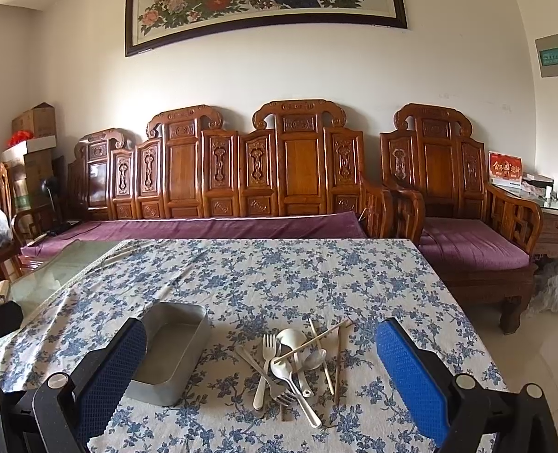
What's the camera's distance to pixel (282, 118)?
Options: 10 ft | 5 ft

5 ft

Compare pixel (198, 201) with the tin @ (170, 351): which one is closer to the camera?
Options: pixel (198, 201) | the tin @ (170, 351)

the tin @ (170, 351)

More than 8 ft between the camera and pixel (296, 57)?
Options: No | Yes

No

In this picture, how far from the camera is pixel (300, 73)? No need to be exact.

5 ft.

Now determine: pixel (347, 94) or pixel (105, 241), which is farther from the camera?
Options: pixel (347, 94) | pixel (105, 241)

pixel (347, 94)

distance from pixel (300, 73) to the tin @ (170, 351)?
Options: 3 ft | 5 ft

5 ft

